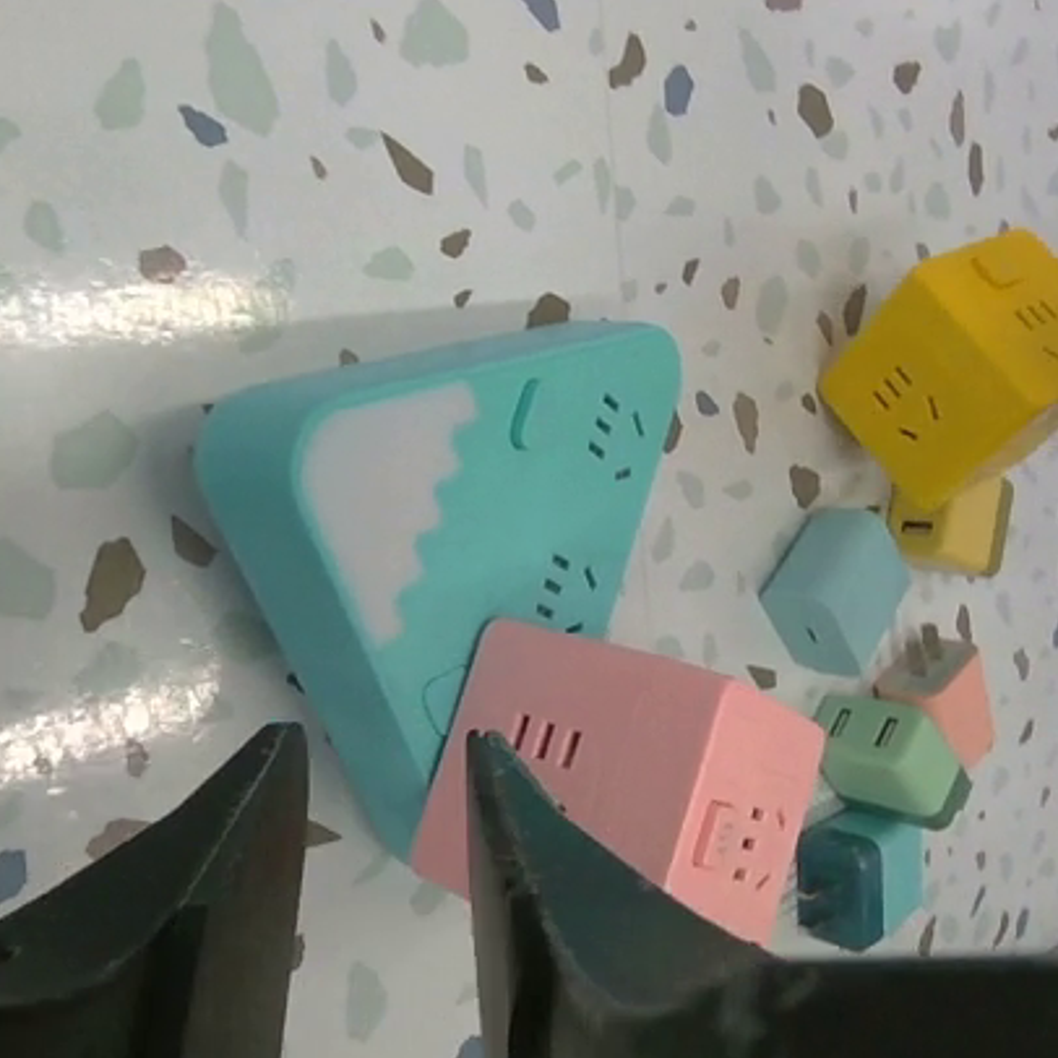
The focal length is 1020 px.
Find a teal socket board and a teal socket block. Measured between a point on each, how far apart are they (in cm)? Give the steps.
Teal socket board: at (402, 504), depth ≈ 20.2 cm
Teal socket block: at (835, 590), depth ≈ 33.5 cm
Gap across the image ≈ 14.0 cm
Depth gap = 33.5 − 20.2 = 13.3 cm
Distance = √(gap across the image² + depth gap²) = √(14.0² + 13.3²) = 19.3 cm
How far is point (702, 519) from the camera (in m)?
0.328
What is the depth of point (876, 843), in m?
0.363
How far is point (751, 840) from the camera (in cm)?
20.7
